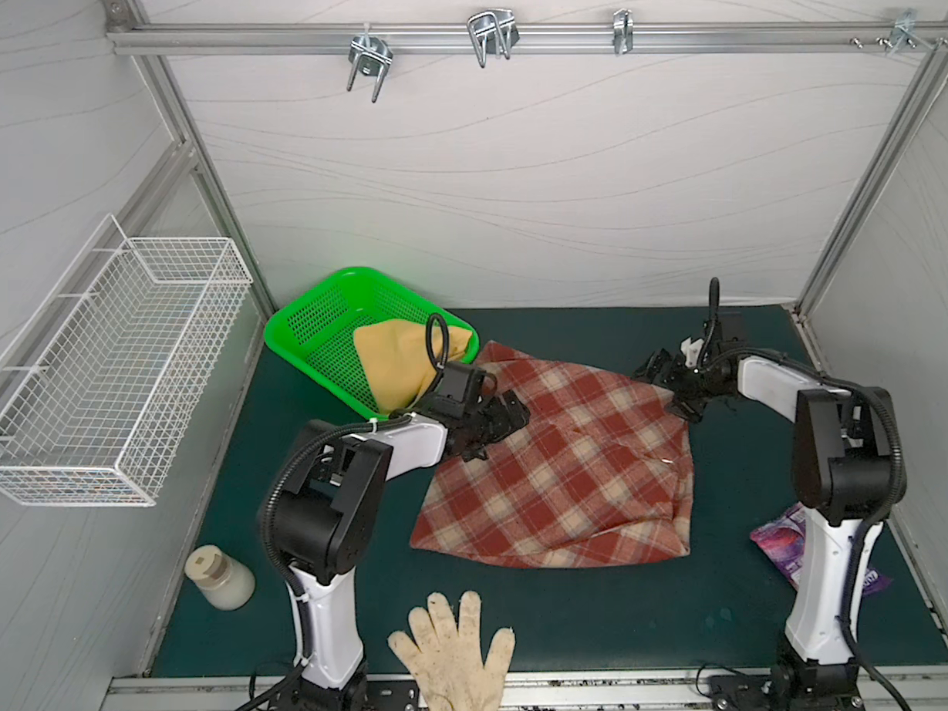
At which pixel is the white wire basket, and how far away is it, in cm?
(90, 399), 69.6 cm
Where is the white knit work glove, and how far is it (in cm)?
(461, 682), 76.8 cm
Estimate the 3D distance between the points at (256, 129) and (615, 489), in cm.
85.2
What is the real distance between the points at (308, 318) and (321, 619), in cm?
70.6
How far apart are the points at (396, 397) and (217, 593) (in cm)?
39.8
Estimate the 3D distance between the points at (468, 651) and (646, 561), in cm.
29.2
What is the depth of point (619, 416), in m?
1.050
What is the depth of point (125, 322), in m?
0.770
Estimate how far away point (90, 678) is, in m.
0.732
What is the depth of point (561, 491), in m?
0.953
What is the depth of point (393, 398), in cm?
101.2
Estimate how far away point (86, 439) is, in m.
0.660
